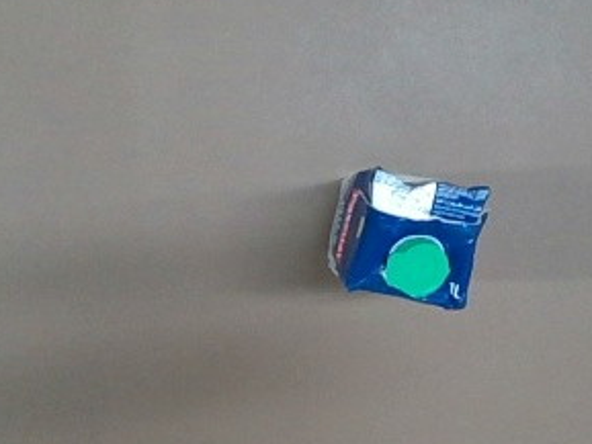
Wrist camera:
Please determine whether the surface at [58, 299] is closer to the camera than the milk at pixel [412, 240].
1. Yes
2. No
2
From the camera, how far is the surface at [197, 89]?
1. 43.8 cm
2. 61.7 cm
2
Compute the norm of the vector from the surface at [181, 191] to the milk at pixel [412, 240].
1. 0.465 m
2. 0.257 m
2
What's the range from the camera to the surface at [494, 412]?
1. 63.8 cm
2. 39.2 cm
1
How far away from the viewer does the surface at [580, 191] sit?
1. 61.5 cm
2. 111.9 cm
1
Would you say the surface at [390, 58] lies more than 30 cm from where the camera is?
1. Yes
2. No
1
